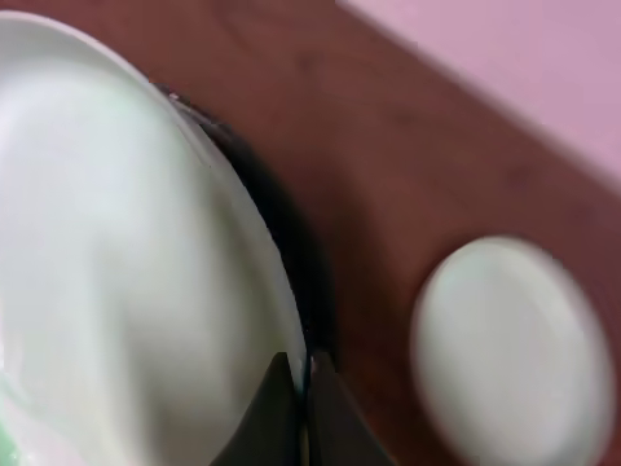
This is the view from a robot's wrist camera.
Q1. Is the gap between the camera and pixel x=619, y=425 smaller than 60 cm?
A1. Yes.

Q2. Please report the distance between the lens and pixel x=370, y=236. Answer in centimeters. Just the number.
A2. 34.9

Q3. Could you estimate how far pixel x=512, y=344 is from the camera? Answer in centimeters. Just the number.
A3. 36.0

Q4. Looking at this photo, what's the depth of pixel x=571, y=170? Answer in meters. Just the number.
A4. 0.485

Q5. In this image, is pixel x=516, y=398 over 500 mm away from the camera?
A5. No.

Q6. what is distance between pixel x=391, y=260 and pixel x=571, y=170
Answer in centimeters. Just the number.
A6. 28.3

